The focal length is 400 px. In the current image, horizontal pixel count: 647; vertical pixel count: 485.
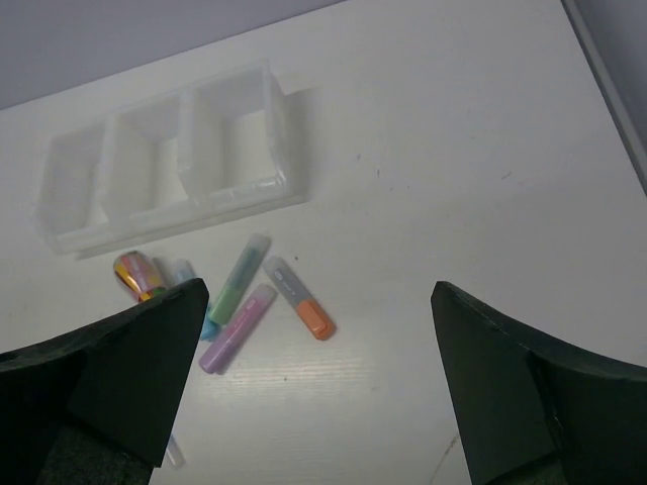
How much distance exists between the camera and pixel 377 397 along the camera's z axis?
0.401 meters

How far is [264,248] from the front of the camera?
1.623ft

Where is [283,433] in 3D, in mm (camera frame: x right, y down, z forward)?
(-51, 204, 413)

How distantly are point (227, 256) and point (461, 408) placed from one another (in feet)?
1.412

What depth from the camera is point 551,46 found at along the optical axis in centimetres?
48.9

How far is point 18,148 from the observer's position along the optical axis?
714 millimetres

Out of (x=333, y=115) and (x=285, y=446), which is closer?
(x=285, y=446)

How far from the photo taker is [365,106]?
535 millimetres

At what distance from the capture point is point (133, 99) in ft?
2.218

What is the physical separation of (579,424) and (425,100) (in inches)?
19.82

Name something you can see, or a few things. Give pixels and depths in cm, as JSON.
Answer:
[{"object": "orange marker", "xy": [301, 306], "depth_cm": 44.4}]

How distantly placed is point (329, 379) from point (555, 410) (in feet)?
1.229

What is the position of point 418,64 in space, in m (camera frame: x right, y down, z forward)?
(0.116, -0.239, 0.536)

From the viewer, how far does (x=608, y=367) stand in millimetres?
71

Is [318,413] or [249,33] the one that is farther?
[249,33]

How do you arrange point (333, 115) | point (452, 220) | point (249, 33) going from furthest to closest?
point (249, 33) → point (333, 115) → point (452, 220)

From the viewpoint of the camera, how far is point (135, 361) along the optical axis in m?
0.098

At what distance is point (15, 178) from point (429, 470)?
78.7 cm
